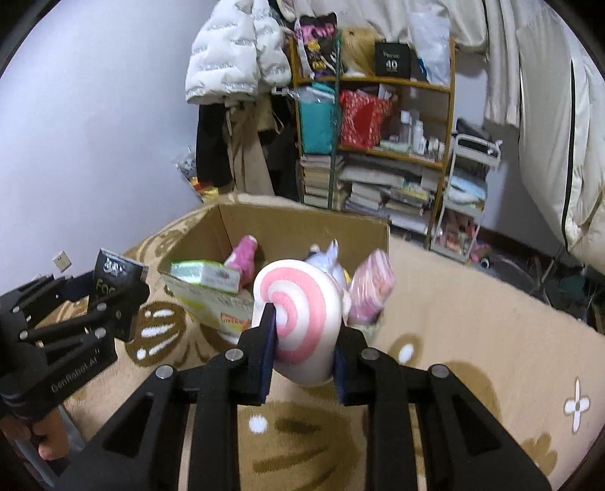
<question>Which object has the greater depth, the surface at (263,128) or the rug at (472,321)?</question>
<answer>the surface at (263,128)</answer>
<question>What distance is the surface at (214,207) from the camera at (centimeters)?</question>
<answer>31.9 centimetres</answer>
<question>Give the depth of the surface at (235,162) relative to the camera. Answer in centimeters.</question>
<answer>110.4 centimetres</answer>
